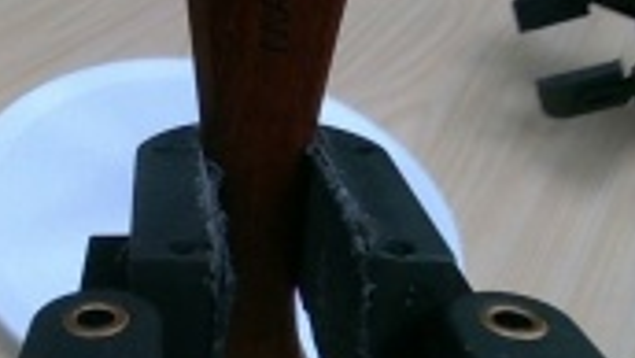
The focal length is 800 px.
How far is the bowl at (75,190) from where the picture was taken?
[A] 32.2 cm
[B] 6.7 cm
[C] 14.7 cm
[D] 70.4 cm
[A]
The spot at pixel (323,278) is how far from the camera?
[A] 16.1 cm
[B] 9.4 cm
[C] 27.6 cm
[B]
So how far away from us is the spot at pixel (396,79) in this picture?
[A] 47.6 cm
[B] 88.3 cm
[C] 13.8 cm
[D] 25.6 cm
[A]
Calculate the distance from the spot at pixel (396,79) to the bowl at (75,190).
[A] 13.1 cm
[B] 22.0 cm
[B]
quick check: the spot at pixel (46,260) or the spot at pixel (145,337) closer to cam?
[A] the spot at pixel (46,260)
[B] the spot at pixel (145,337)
[B]
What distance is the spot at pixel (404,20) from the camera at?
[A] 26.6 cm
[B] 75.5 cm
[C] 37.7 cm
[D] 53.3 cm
[D]
